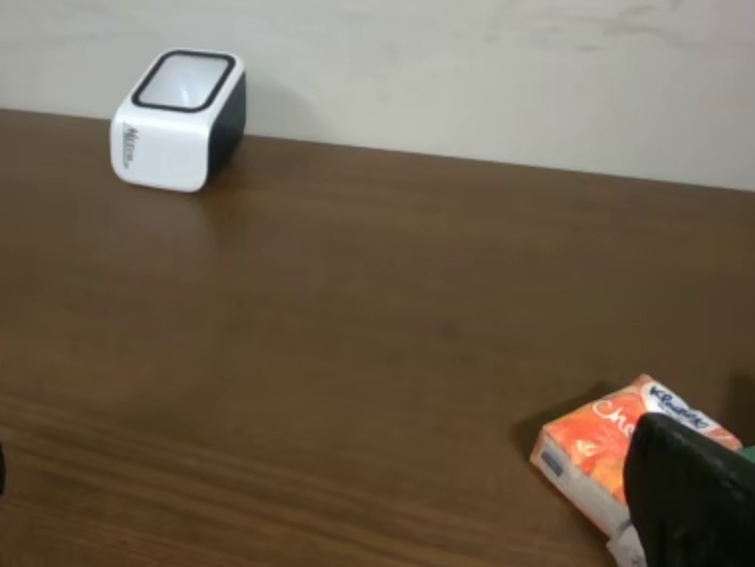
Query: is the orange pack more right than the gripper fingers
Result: yes
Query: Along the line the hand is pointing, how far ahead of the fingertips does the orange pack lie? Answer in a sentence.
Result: I'd say 14.3 cm.
